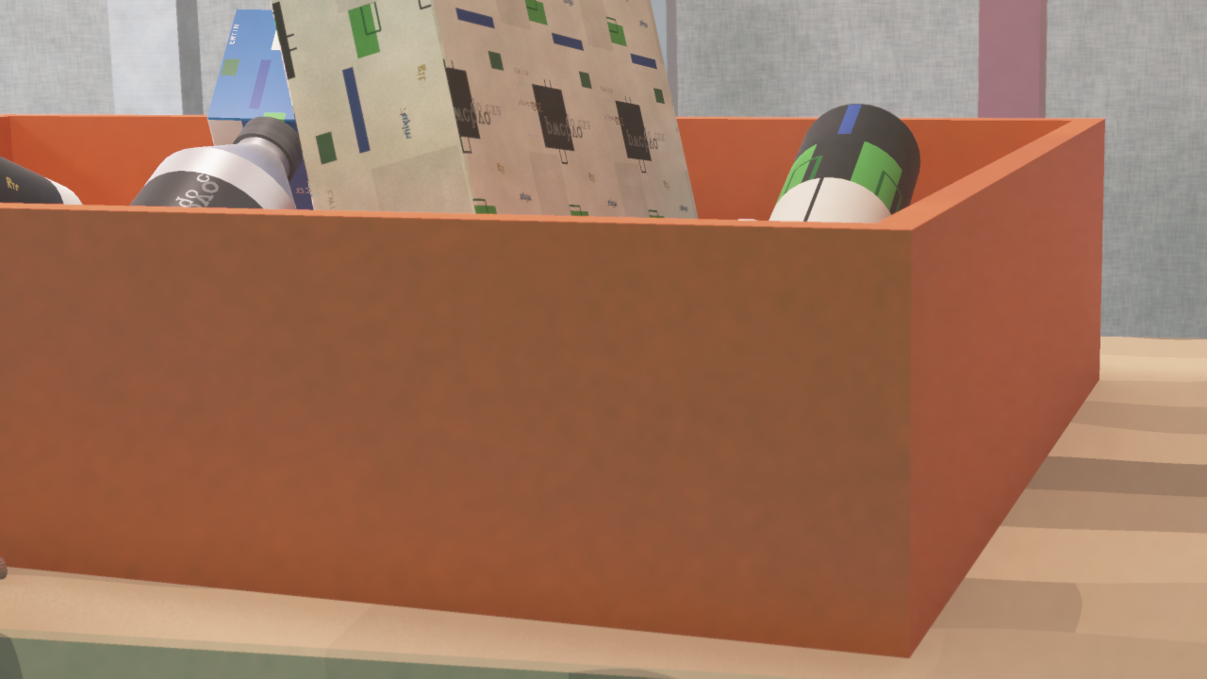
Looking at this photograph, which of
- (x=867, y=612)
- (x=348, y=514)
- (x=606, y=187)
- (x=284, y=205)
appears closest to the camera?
(x=867, y=612)

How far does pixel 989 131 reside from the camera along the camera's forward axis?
2.981 feet

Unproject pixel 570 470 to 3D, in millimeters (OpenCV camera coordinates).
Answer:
(-9, 38, 584)

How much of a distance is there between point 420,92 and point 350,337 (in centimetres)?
9.8

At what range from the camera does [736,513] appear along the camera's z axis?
0.57 meters

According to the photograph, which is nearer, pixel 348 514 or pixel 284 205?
pixel 348 514

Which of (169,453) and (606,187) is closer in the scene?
(169,453)

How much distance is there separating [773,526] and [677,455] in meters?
0.03

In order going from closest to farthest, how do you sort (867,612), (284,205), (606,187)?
(867,612) < (606,187) < (284,205)

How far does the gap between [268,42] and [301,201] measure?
7.5cm

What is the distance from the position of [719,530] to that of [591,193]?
0.686 feet

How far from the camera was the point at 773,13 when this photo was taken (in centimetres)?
396.6

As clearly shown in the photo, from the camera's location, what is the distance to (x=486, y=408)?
59.0 cm

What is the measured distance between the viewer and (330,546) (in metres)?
0.62

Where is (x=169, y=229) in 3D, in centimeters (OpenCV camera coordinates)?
(-13.4, -3.4, 61.9)

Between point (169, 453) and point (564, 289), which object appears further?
point (169, 453)

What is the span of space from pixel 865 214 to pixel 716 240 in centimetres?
24.8

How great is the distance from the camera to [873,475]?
0.55 meters

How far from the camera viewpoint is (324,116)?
67.1 centimetres

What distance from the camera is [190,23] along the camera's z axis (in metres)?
2.88

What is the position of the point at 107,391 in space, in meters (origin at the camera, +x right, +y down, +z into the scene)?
(-0.158, 0.017, 0.638)

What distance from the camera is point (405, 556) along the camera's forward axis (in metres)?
0.61

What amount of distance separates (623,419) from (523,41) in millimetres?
195
